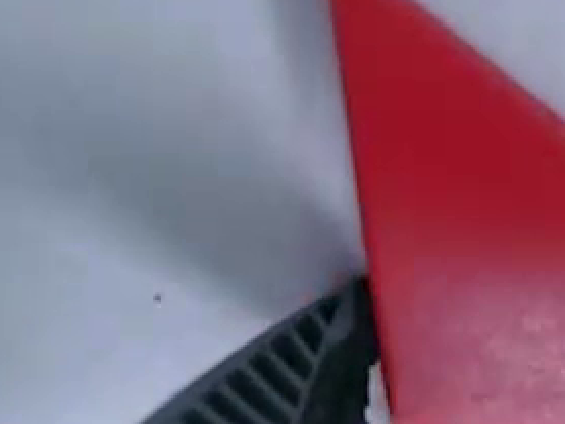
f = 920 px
Point (258, 325) is how far from the camera? A rough figure will do. -> 12 cm
Point (5, 257) is how far from the camera? A rough figure will do. -> 12 cm
Point (433, 372) is how far from the camera? A rough figure will do. -> 12 cm
Point (121, 176) is how far from the camera? A rough figure will do. -> 11 cm
Point (82, 172) is how far from the camera? A rough figure will do. -> 11 cm
